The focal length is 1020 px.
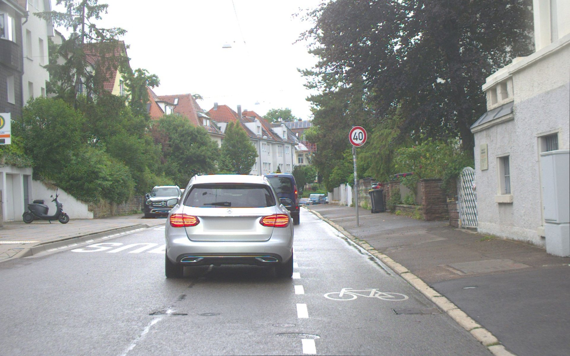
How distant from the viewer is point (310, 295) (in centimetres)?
1221

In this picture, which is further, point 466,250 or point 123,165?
point 123,165

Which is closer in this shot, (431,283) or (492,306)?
(492,306)

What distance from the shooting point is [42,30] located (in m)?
59.5

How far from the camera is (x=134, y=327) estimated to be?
943cm

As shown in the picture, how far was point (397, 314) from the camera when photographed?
10624mm

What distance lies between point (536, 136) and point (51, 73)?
48.8 meters

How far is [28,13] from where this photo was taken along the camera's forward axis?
184 feet

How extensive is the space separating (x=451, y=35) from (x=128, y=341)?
49.1 ft

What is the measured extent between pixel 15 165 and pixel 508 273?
34.7 meters

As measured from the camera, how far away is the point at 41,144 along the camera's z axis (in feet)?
160

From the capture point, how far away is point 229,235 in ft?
42.6

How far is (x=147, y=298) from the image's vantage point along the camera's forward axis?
38.3 feet

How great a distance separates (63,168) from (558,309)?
138ft

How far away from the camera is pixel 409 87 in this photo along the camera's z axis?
76.0 ft

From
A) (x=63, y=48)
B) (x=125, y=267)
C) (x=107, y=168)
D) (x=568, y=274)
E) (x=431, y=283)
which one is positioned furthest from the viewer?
(x=63, y=48)

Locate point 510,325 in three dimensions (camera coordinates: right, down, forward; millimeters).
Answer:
(2076, 1375, 9289)

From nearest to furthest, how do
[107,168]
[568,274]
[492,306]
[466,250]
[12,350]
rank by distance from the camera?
[12,350] < [492,306] < [568,274] < [466,250] < [107,168]

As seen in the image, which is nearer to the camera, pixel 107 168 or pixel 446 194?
pixel 446 194

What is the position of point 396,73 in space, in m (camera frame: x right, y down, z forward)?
(2.56, -2.27, 22.94)

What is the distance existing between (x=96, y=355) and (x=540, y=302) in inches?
179

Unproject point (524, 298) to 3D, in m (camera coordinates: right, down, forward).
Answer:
(2.53, 1.29, 10.66)

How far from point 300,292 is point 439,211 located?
17060 mm
